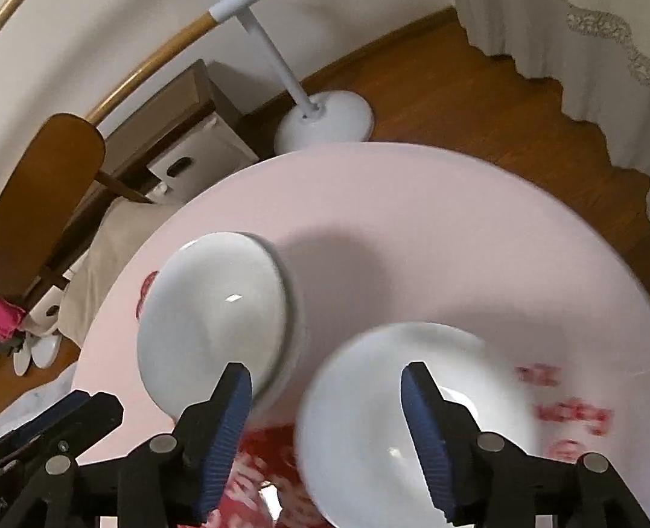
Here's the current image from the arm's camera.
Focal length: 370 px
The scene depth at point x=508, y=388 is 145 mm.
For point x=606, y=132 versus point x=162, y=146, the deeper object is point x=162, y=146.
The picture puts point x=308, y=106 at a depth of 1181 mm.
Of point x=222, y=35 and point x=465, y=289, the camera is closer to point x=465, y=289.
